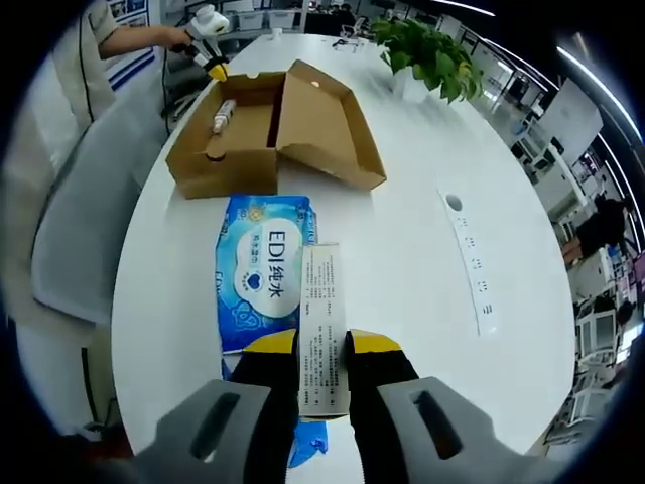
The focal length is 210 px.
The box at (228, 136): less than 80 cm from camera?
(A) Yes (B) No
A
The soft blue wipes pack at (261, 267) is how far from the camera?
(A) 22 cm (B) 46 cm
A
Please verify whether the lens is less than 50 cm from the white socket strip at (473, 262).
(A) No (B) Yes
B
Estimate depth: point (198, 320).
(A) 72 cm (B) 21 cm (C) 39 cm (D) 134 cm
B
